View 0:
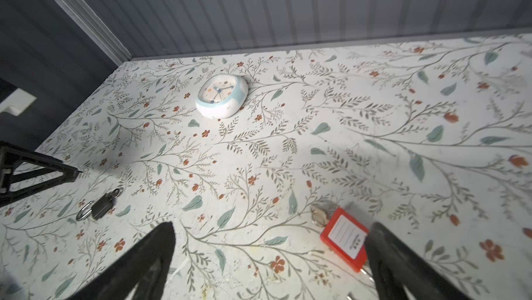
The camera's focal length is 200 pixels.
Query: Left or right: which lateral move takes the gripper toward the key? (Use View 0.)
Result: left
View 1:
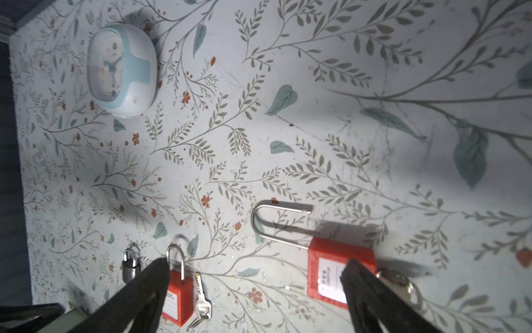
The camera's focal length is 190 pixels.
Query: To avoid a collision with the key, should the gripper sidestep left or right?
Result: left
